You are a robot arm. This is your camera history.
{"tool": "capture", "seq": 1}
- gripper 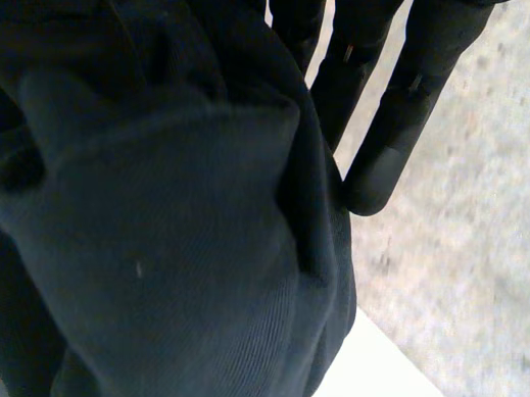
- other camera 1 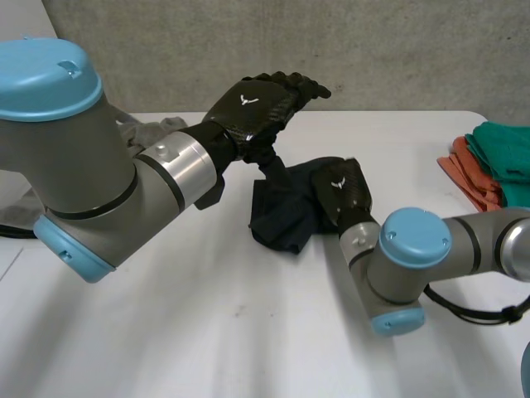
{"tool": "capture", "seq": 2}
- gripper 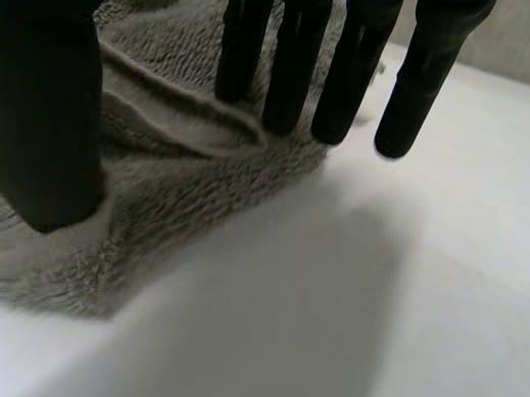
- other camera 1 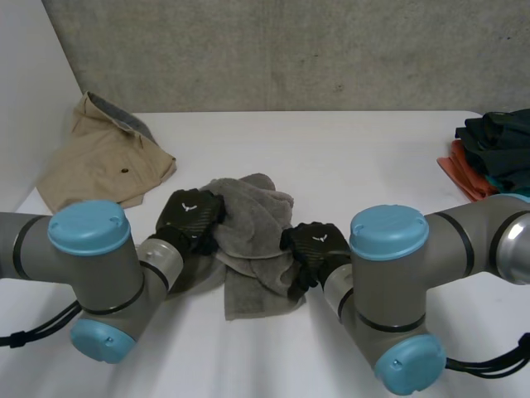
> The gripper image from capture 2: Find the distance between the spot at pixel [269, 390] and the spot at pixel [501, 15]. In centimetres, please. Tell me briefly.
Straight line: 63.3cm.
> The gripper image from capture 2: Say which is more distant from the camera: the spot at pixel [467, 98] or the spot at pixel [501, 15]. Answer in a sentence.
The farther one is the spot at pixel [501, 15].
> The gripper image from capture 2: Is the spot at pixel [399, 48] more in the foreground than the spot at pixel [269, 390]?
No
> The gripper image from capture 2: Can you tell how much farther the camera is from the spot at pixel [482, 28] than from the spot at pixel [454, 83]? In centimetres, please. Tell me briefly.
About 14.2cm further away.
